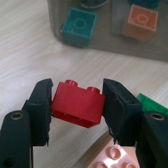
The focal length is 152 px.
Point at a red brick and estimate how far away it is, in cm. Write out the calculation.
Location: (77, 105)
Edge pixels: (54, 95), (103, 111)
Apparent size = √((103 - 54)² + (111 - 95)²) = 52 px
Physical size ≈ 3.2 cm
Depth = focal length × physical size / apparent size = 152 × 3.2 / 52 = 9.4 cm
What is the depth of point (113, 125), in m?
0.085
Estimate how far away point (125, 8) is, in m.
0.216
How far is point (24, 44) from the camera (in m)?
0.183
